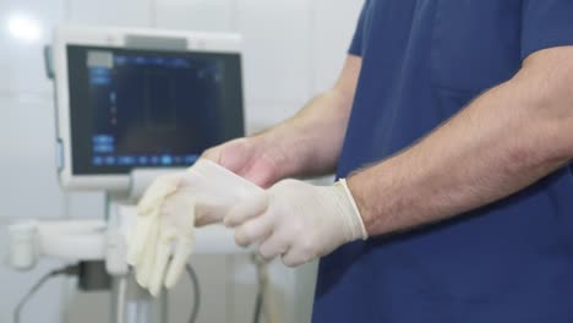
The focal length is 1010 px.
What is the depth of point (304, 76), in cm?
244.8
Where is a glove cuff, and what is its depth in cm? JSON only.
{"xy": [352, 212], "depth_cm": 126.1}
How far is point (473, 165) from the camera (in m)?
1.206
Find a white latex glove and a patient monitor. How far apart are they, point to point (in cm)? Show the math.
White latex glove: pixel (298, 220), depth ≈ 123.6 cm
Patient monitor: pixel (142, 100), depth ≈ 184.7 cm
Gap across the image ≈ 33.2 cm
Depth gap = 184.7 − 123.6 = 61.1 cm
Straight-line distance = √(gap across the image² + depth gap²) = √(33.2² + 61.1²) = 69.5 cm
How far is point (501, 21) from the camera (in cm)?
131.2
